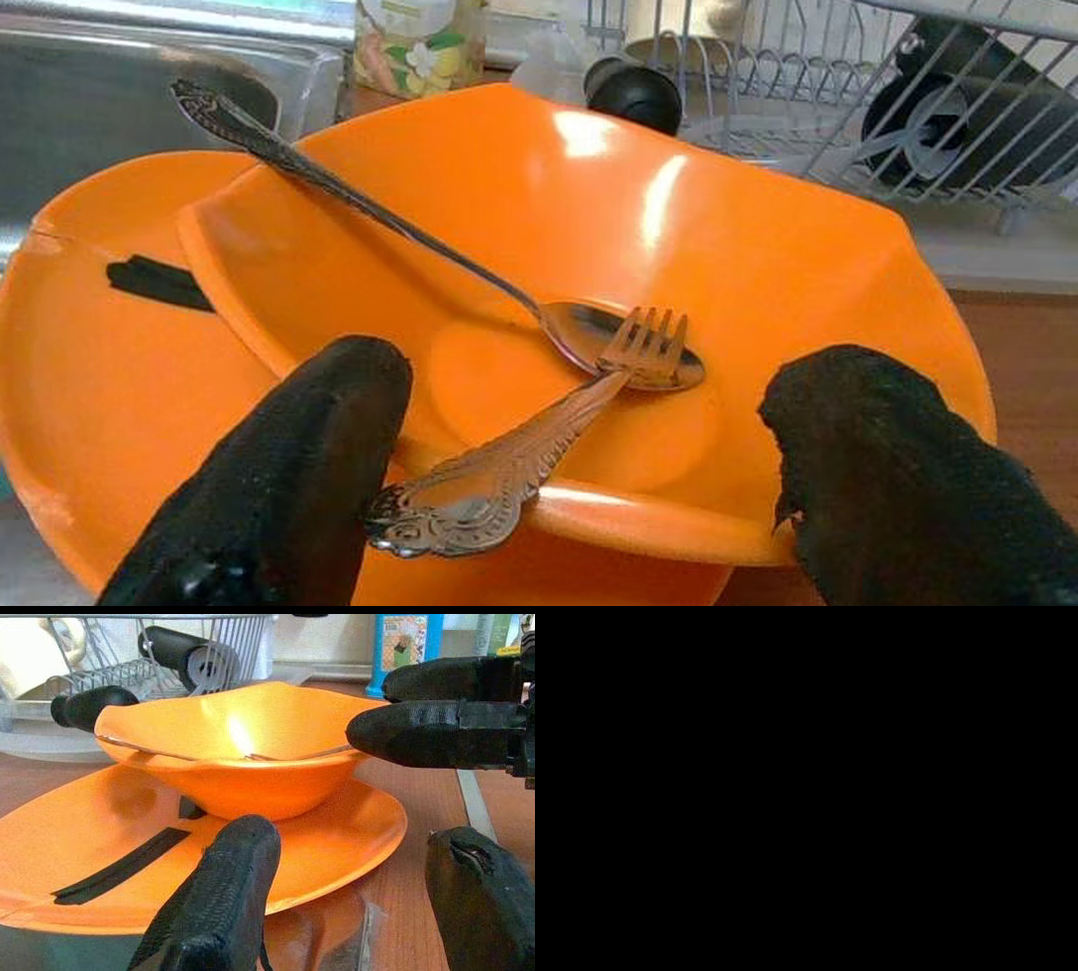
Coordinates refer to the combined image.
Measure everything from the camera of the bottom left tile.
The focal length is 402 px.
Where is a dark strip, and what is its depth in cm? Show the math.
Location: (119, 865)
Edges: (59, 904), (187, 831)
Size in pixels = √((187 − 59)² + (904 − 831)²) = 147 px
True size ≈ 7.9 cm
Distance = focal length × true size / size in pixels = 402 × 7.9 / 147 = 21.6 cm
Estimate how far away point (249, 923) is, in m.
0.072
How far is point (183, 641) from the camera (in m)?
0.568
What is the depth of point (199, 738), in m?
0.311
